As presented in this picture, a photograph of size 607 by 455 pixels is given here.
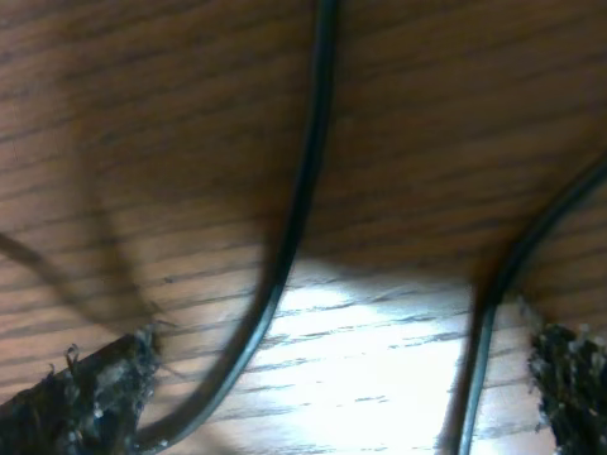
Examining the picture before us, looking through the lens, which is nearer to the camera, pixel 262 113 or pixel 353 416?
pixel 262 113

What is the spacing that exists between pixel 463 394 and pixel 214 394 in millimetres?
64

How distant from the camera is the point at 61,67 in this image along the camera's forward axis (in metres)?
0.086

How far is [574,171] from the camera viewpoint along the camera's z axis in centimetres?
7.9

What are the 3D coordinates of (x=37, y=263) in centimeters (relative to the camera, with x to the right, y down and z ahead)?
(-6.4, 0.9, 10.3)

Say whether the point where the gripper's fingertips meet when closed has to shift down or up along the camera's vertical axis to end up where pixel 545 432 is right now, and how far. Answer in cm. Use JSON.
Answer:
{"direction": "down", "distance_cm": 1.9}

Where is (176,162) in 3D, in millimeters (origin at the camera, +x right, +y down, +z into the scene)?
(-27, -14, 90)

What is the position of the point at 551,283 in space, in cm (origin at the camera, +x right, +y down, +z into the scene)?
(5.6, 1.3, 8.8)

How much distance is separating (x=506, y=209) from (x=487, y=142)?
0.015 meters

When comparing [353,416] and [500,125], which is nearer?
[500,125]

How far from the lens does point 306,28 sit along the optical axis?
0.254 ft

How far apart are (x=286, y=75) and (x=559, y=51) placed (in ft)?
0.170

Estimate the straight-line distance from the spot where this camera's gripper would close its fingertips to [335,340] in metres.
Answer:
0.008

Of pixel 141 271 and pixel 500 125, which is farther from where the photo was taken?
pixel 141 271

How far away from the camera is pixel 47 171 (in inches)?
3.72

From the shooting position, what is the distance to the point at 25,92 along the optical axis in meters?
0.089

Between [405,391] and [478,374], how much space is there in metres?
0.018

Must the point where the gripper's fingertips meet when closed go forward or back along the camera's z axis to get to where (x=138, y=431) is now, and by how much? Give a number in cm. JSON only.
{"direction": "forward", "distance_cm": 2.2}

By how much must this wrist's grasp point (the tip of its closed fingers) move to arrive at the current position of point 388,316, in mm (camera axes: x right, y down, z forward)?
(14, -13, 1)

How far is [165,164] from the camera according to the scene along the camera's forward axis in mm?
90

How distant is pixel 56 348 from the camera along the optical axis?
111mm

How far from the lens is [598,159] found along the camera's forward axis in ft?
0.255

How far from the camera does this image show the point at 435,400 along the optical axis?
101mm

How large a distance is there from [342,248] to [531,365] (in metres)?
0.055
